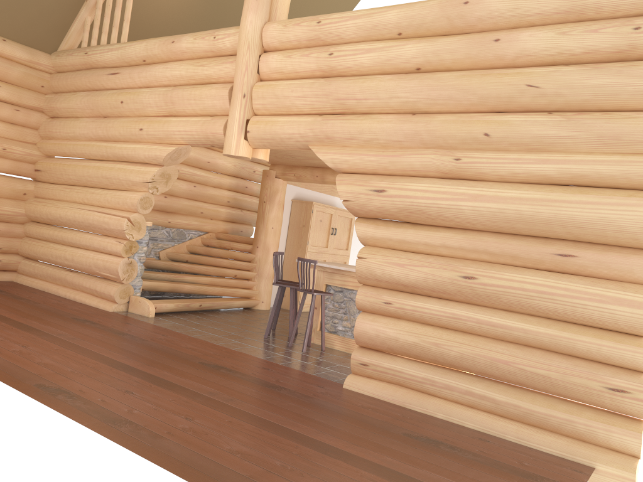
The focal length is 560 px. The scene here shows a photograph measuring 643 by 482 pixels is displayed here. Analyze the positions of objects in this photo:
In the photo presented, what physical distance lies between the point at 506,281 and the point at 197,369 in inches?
134

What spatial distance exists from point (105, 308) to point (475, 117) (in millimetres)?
6427

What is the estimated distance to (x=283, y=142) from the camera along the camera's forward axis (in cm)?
728

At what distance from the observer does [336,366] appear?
7.29 metres

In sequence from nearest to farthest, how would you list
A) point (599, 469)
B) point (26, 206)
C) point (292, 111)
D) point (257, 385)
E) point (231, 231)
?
point (599, 469), point (257, 385), point (292, 111), point (26, 206), point (231, 231)

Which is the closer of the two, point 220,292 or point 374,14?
point 374,14

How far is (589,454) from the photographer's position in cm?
487

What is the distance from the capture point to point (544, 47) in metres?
5.50

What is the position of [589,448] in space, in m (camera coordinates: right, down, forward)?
(2.37, 1.83, 4.92)

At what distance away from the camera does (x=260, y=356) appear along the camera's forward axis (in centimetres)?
728

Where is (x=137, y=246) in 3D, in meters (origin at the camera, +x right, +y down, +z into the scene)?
(-3.03, 0.09, 9.14)

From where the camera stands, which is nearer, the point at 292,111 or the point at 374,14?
the point at 374,14

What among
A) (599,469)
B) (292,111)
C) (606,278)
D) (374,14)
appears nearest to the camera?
(599,469)

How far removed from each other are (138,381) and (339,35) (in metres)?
4.66

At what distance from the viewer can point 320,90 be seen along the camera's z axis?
6.92 m

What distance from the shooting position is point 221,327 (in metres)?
8.88

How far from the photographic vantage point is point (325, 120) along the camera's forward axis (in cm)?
687

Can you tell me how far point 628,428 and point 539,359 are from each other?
0.89 metres

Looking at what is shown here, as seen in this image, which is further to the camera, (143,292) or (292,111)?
(143,292)

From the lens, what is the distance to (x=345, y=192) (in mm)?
6520

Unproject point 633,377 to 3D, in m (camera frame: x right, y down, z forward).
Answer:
(2.70, 1.18, 4.80)

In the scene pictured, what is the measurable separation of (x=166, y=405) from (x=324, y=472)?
168 cm

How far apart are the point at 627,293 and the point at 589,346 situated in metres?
0.57
